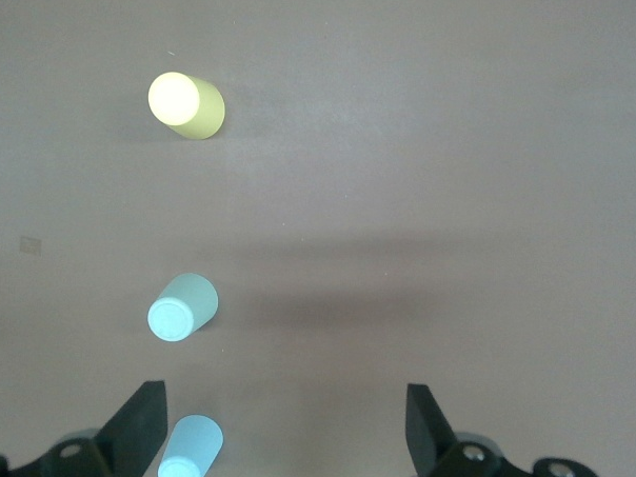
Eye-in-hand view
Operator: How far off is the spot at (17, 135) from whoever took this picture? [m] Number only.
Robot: 0.536
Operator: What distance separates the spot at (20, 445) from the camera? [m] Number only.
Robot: 0.608
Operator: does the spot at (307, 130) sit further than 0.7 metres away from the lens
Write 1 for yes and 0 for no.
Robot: 0
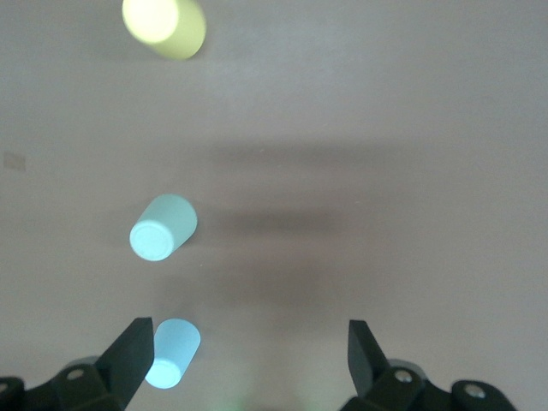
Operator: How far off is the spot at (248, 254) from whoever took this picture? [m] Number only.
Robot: 0.507
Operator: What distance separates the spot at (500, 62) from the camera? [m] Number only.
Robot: 0.414
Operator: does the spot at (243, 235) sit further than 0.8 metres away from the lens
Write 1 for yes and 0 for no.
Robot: 0
